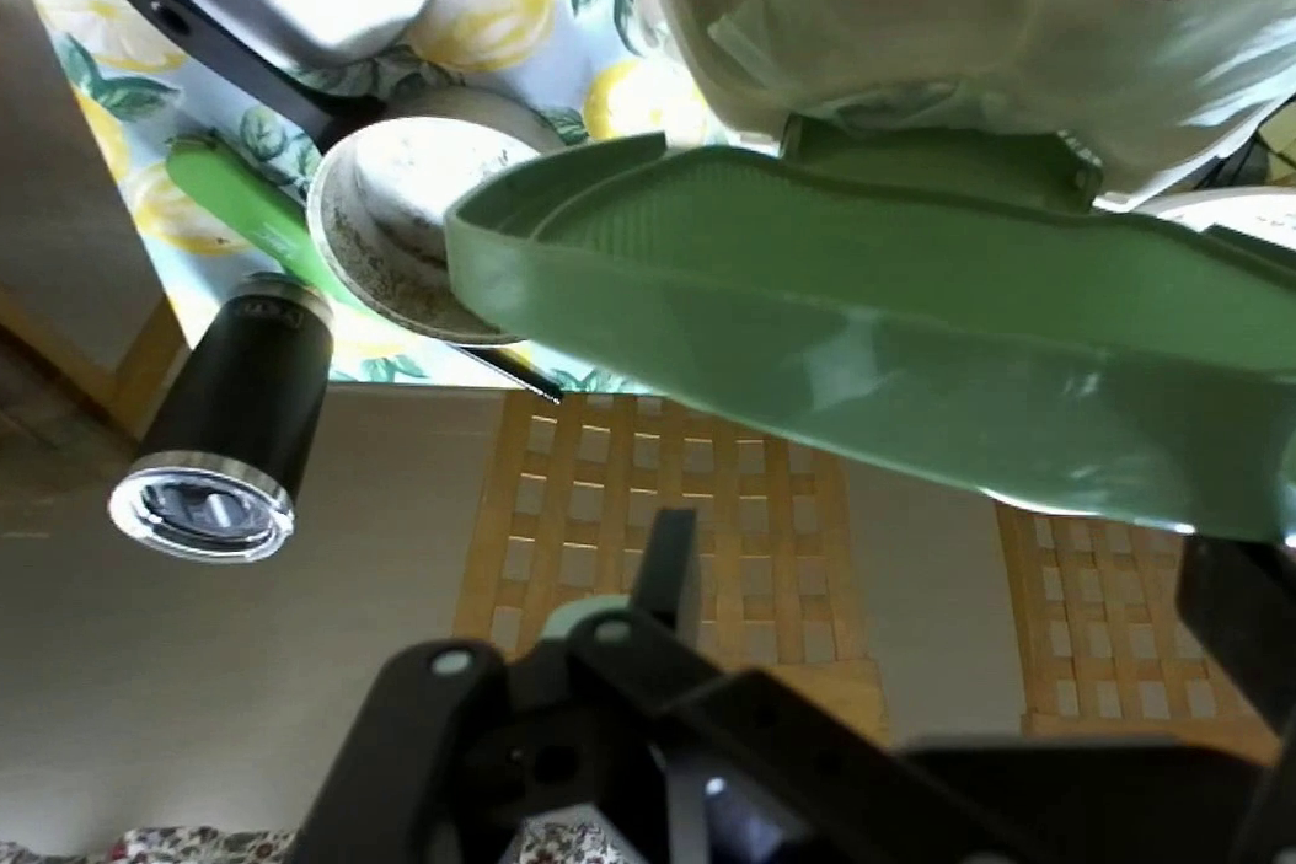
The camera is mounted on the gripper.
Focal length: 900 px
the black tumbler near column 242, row 397 overall length: 19 centimetres.
the black tumbler near column 242, row 397 to the small pan near column 390, row 213 dist: 15 centimetres.
